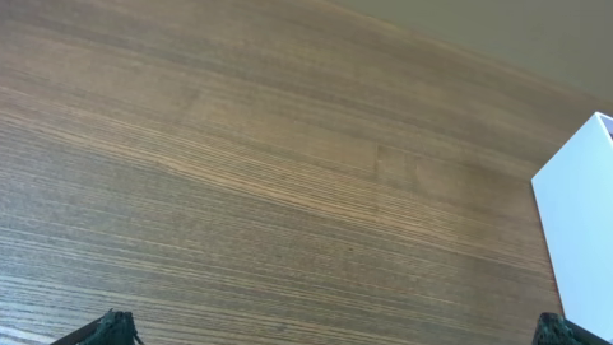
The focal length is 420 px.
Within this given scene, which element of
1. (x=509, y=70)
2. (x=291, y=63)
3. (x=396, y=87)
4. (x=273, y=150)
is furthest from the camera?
(x=509, y=70)

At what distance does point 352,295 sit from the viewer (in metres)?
0.26

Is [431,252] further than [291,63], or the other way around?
[291,63]

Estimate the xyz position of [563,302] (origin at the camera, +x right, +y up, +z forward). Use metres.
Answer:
(0.197, -0.100, 0.299)

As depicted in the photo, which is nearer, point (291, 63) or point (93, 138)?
point (93, 138)

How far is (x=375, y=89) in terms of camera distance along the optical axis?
0.45 meters

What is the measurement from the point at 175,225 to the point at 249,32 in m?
0.27

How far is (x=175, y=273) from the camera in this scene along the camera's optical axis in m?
0.24

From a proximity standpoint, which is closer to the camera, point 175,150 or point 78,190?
point 78,190

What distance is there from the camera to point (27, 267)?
223 mm

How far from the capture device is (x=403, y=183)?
1.150 ft

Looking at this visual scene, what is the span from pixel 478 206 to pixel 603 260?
0.10 meters

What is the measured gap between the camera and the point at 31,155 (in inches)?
10.71

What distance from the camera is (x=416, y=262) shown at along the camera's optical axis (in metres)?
0.29

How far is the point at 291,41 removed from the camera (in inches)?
18.49

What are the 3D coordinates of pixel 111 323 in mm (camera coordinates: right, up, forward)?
(-41, -32, 88)

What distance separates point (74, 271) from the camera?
8.95 inches

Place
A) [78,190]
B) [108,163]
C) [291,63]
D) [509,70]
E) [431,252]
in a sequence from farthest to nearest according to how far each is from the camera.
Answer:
[509,70]
[291,63]
[431,252]
[108,163]
[78,190]

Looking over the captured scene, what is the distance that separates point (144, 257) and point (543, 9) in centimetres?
59.1

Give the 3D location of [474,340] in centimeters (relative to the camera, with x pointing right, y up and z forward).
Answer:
(11.0, -11.0, 25.9)

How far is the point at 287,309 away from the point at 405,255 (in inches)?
3.98

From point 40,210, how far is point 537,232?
14.81 inches

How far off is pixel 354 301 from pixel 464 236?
0.12 m
